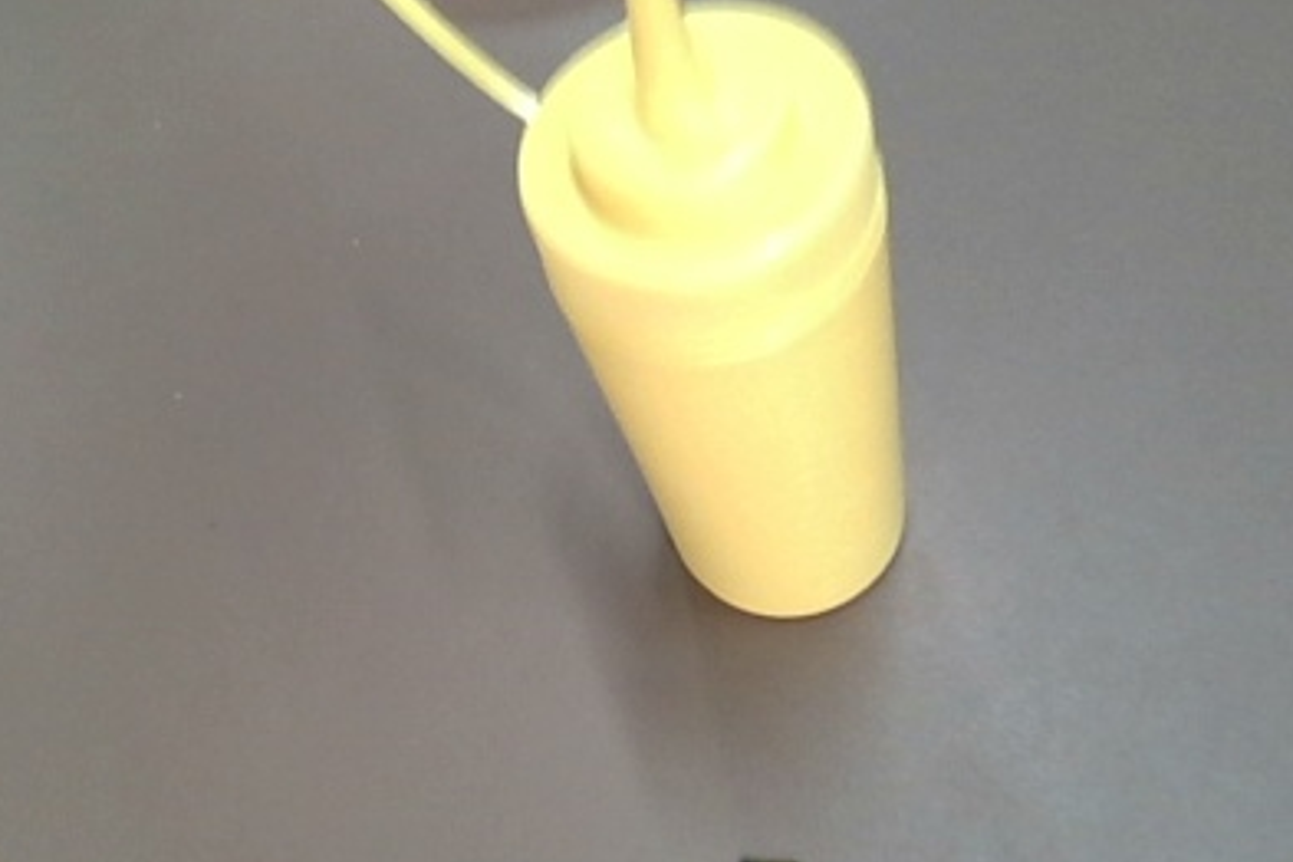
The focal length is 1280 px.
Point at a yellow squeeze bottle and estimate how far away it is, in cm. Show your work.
Location: (695, 162)
Edges: (559, 307), (886, 245)
Size in the image = sqrt((886 - 559)**2 + (307 - 245)**2) = 333 px
Physical size ~ 5.7 cm
Distance from the camera = focal length * physical size / size in the image = 1280 * 5.7 / 333 = 21.9 cm
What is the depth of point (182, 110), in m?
0.509
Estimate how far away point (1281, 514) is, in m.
0.311
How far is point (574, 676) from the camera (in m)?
0.351
